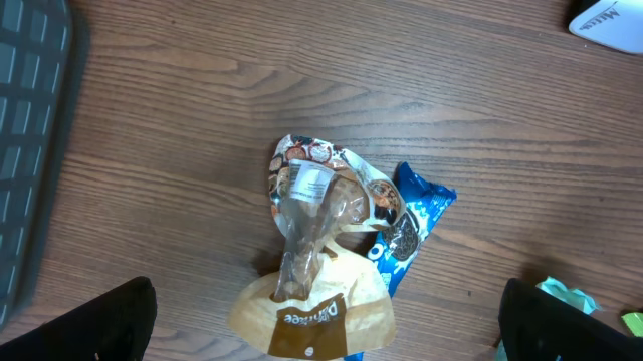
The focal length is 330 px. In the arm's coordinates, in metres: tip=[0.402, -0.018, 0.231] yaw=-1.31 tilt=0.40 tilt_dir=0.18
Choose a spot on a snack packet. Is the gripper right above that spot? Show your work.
Snack packet: at (311, 314)
Going straight down, the gripper lands at: (314, 208)
Error right in the image ≈ -0.002 m
Error up in the image ≈ -0.096 m
Image right, in the arm's axes = (cos(yaw), sin(yaw)) = (cos(-1.31), sin(-1.31)) = (0.258, -0.966)
Image up, in the arm's axes = (-sin(yaw), cos(yaw)) = (0.966, 0.258)
Move = error right * image right + error up * image up = -0.002 * (0.258, -0.966) + (-0.096) * (0.966, 0.258) = (-0.093, -0.023) m
New position = tip + move = (0.402, -0.018) + (-0.093, -0.023) = (0.309, -0.041) m
Length of the move = sqrt((-0.093)^2 + (-0.023)^2) = 0.096 m
Lined up (within 0.02 m)? 0.096 >= 0.02, so no
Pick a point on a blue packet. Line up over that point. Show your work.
Blue packet: at (429, 197)
Going straight down, the gripper lands at: (314, 208)
Error right in the image ≈ 0.105 m
Error up in the image ≈ 0.009 m
Image right, in the arm's axes = (cos(yaw), sin(yaw)) = (cos(-1.31), sin(-1.31)) = (0.258, -0.966)
Image up, in the arm's axes = (-sin(yaw), cos(yaw)) = (0.966, 0.258)
Move = error right * image right + error up * image up = 0.105 * (0.258, -0.966) + 0.009 * (0.966, 0.258) = (0.036, -0.099) m
New position = tip + move = (0.402, -0.018) + (0.036, -0.099) = (0.438, -0.117) m
Length of the move = sqrt(0.036^2 + (-0.099)^2) = 0.105 m
Lined up to begin with (within 0.02 m)? 0.105 >= 0.02, so no
